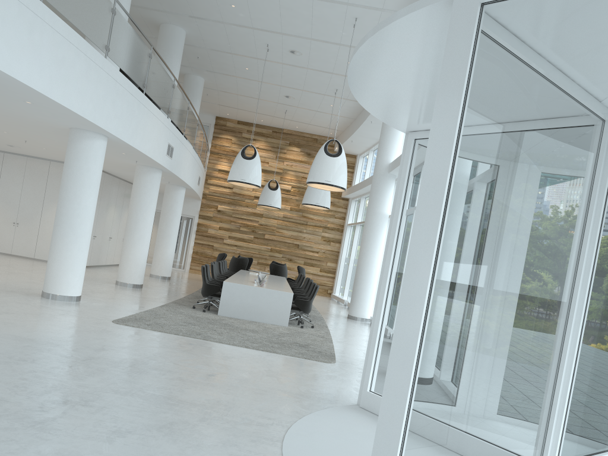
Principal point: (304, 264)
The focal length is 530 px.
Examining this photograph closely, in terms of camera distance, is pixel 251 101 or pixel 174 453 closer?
pixel 174 453

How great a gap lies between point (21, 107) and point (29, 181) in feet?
28.1

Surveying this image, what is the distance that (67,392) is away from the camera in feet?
15.4

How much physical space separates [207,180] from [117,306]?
1301 cm

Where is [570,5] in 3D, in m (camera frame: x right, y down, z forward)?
(1.27, -1.24, 2.51)

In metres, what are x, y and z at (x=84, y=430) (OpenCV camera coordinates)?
(-1.63, 1.24, 3.92)

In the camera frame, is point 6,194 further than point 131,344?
Yes

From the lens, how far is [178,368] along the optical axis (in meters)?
6.21

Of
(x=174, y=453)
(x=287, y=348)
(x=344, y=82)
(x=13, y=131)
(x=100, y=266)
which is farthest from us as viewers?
(x=100, y=266)

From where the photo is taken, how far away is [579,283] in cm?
241

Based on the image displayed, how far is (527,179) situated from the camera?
2557mm

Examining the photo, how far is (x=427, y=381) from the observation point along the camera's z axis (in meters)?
2.78

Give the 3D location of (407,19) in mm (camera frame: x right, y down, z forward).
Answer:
(641, -1525, 3274)

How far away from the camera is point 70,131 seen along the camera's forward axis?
9481 mm

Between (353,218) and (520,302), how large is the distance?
1961 centimetres

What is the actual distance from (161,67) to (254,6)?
7.95ft

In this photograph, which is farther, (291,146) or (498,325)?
(291,146)

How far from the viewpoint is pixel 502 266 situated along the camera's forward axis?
259cm

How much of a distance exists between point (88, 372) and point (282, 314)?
6028 millimetres

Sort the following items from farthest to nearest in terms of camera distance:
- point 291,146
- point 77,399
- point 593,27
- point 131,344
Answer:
point 291,146, point 131,344, point 77,399, point 593,27

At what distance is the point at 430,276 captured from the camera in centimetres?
282

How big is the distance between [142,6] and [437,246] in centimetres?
1221

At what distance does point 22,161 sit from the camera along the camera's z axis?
1596 cm
